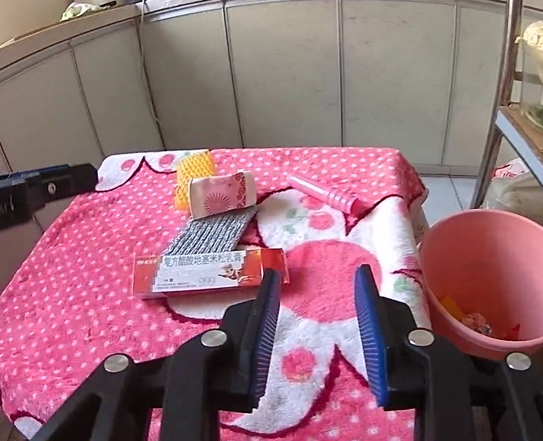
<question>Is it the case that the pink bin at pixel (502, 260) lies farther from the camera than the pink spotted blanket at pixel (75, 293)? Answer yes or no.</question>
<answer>yes</answer>
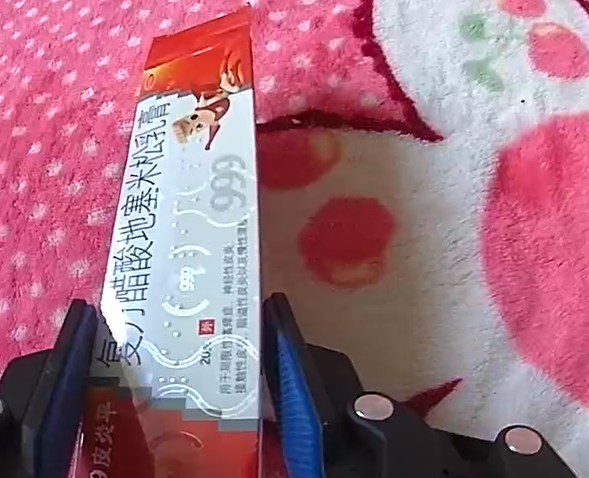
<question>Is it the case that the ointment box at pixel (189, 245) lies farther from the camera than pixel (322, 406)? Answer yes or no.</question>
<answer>yes</answer>
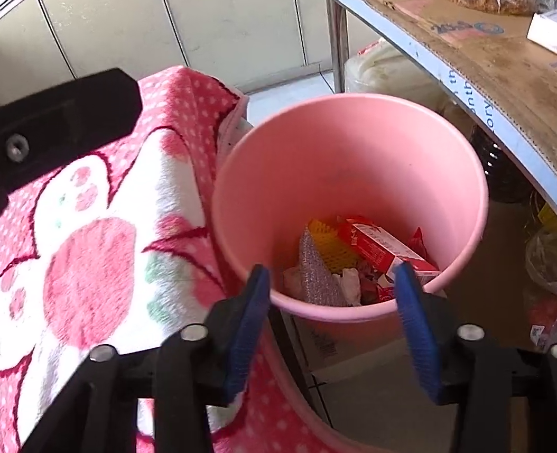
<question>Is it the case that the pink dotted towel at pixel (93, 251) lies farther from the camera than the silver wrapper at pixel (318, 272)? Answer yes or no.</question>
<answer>no</answer>
